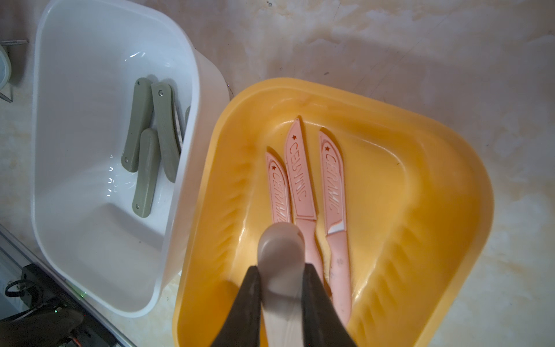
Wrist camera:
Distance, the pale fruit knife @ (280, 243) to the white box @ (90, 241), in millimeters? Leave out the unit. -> 259
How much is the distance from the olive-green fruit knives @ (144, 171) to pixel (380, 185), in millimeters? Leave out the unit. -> 255
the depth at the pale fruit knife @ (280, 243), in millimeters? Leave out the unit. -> 90
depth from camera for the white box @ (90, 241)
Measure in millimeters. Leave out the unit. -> 224
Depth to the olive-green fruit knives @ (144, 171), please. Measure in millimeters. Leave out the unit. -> 231
